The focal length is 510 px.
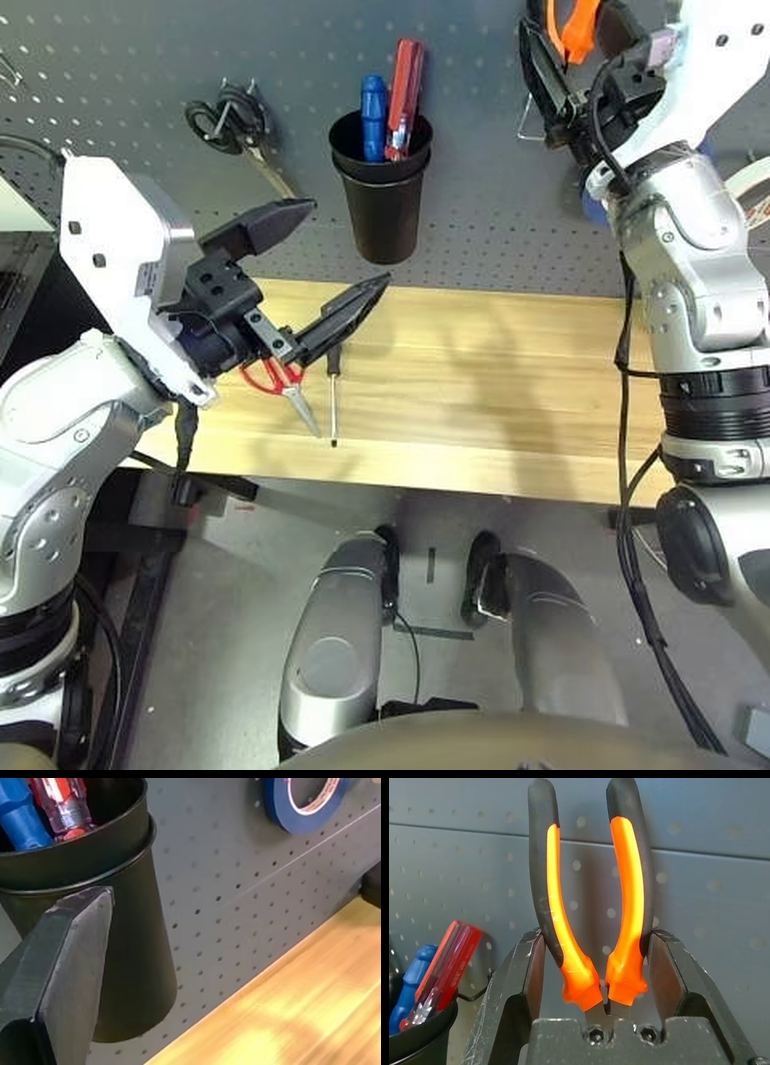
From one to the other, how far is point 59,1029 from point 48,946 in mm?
16

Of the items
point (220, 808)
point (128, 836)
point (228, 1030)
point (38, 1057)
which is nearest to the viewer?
point (38, 1057)

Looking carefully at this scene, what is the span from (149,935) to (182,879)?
16.5 cm

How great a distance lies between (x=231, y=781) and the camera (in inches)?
15.10

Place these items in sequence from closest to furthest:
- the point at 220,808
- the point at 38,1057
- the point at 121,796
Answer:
the point at 38,1057
the point at 121,796
the point at 220,808

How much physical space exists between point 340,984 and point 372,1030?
6.3 cm

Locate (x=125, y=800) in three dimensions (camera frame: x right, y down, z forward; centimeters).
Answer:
(-3.2, -6.0, 24.8)

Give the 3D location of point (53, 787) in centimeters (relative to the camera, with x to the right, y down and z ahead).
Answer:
(-6.3, -6.2, 23.5)

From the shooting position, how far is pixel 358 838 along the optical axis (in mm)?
571

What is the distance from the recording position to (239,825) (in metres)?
0.415

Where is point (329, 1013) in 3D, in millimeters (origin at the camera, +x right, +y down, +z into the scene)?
(138, 90, 506)

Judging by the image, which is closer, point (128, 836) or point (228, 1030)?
point (128, 836)

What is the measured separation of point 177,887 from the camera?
0.399 meters

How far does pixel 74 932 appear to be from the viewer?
0.102 metres

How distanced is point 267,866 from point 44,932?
1.268ft

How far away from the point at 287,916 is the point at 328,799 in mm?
137

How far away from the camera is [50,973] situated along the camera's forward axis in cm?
9.1

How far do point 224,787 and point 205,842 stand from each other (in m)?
0.045

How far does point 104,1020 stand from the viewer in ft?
0.834

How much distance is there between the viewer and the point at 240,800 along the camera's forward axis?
0.401m

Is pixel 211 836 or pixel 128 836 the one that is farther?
pixel 211 836

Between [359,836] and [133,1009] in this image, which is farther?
[359,836]

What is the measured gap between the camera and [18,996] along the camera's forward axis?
0.087 metres
